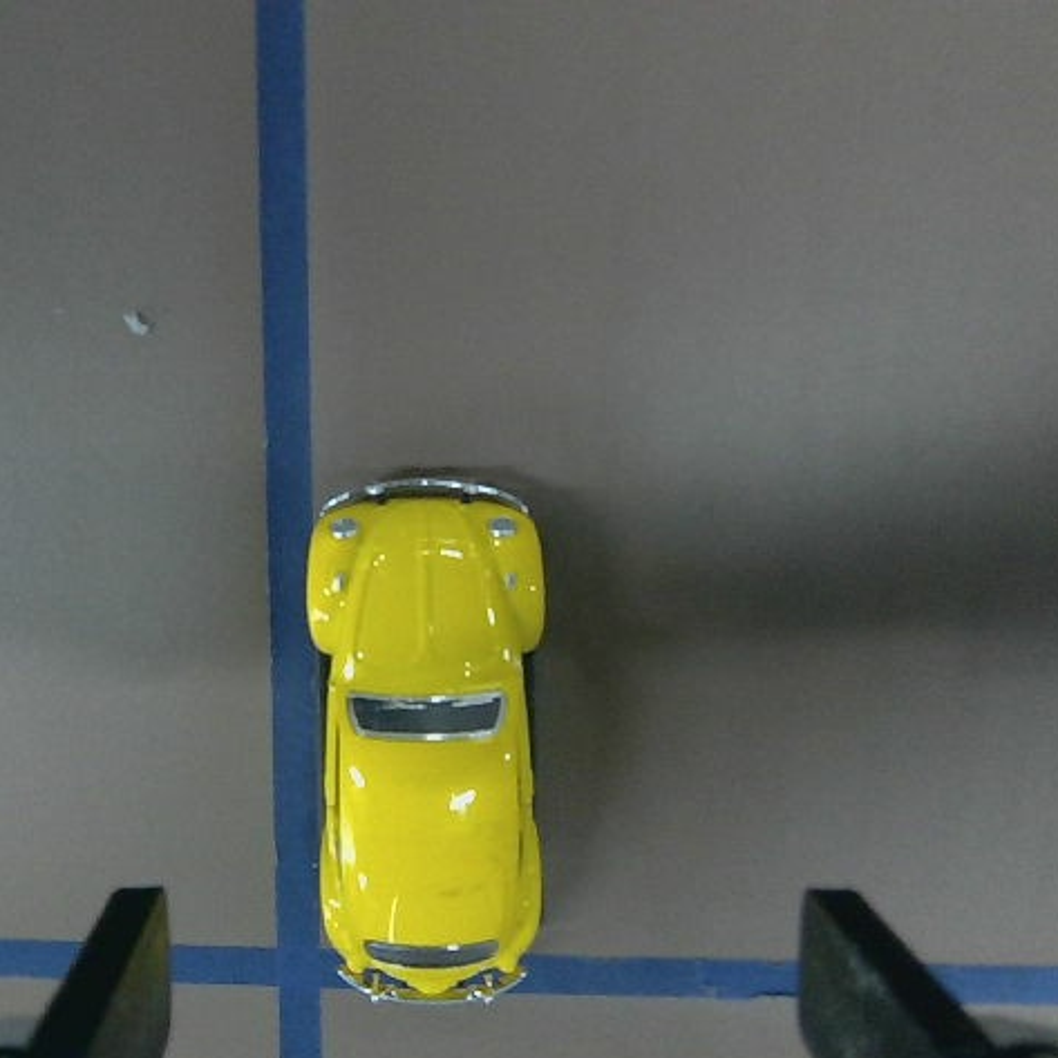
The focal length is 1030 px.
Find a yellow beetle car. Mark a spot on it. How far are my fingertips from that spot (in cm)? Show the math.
Where the fingertips would meet: pixel (477, 912), depth ~ 16.0 cm
Yellow beetle car: pixel (423, 564), depth ~ 19.4 cm
Forward = object depth - fingertip depth = 19.4 - 16.0 = 3.4 cm
Right of the fingertips ~ -0.8 cm
Down from the fingertips ~ -5.3 cm
Straight-line distance = sqrt(forward**2 + right**2 + down**2) = sqrt(3.4**2 + (-0.8)**2 + (-5.3)**2) = 6.3 cm
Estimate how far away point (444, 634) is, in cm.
19.2
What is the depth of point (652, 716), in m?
0.226
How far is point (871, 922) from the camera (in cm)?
13.2
